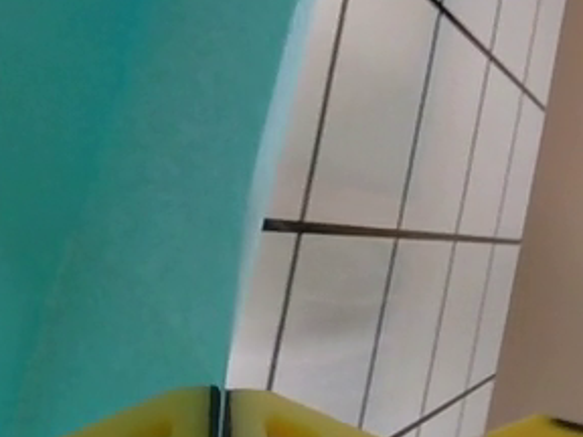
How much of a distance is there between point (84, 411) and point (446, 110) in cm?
27.7

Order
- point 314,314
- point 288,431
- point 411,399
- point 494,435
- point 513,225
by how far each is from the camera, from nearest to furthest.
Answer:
1. point 288,431
2. point 494,435
3. point 314,314
4. point 411,399
5. point 513,225

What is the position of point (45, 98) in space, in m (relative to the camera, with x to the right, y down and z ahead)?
(-0.047, -0.023, 0.148)

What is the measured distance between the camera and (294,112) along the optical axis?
0.243 m

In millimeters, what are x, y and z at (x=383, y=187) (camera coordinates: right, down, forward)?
(36, -13, 328)

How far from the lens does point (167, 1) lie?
16.8 cm

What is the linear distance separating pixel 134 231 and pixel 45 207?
0.060 feet

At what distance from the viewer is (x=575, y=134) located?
685 millimetres

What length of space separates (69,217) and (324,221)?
0.436 ft

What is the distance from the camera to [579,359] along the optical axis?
682 mm

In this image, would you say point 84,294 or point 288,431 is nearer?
point 288,431

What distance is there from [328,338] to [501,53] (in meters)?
0.231

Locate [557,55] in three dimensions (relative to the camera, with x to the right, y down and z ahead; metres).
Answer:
(0.224, -0.139, 0.691)

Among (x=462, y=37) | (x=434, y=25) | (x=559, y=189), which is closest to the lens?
(x=434, y=25)

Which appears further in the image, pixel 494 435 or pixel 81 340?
pixel 494 435

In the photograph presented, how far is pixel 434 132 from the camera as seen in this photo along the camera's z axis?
1.234 ft

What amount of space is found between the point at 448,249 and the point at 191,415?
0.365 m

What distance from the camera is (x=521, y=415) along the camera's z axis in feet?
2.293

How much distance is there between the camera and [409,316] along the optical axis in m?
0.394

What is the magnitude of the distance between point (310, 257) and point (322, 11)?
0.083m

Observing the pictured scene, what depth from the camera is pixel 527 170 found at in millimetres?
595

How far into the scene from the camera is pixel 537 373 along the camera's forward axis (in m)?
0.695

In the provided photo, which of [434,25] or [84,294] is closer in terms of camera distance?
[84,294]
